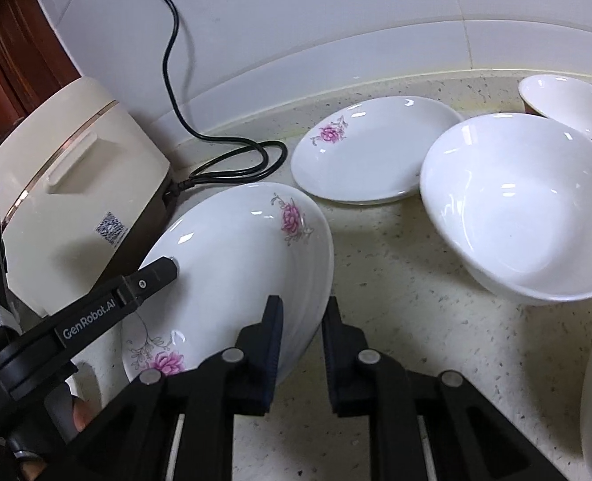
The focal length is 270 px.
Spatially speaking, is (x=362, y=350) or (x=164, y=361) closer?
(x=362, y=350)

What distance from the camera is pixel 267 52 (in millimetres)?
238

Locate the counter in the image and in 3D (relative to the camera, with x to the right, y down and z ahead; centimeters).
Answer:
[410, 313], at (5.7, 3.7, 12.4)

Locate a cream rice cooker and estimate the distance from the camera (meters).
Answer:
[72, 189], 0.186 meters

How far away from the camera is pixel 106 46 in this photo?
0.818 ft

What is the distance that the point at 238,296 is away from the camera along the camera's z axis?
16.2cm

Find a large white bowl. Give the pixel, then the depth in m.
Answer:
(529, 206), 0.121 m

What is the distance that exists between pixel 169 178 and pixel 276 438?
29.6cm

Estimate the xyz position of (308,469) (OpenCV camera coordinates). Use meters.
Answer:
(0.005, 0.107, 0.093)

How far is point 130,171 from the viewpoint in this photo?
24.5cm

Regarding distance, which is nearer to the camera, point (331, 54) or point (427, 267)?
point (427, 267)

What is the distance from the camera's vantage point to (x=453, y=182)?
0.380 feet

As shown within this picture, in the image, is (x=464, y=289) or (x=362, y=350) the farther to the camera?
(x=464, y=289)

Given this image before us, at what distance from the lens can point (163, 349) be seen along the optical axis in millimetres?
147

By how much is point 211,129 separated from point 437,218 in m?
0.34

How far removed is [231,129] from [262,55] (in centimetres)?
11.2

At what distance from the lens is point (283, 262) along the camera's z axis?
0.15 m

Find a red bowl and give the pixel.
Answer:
(583, 113)

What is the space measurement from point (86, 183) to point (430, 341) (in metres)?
0.30

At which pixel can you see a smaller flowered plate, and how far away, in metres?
(369, 153), 0.221 metres

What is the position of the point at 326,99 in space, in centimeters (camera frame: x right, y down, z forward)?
(3.2, -15.0, 25.9)

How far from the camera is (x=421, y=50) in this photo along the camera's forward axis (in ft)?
0.62
